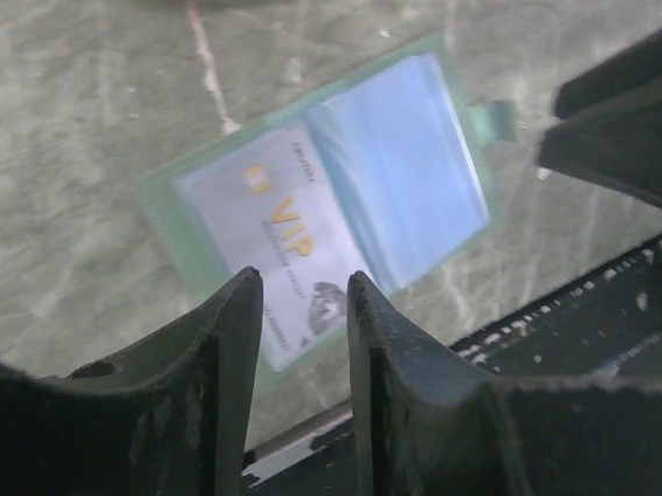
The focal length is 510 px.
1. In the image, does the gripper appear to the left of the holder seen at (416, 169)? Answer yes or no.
yes
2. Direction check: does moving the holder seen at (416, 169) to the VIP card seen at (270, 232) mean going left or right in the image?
left
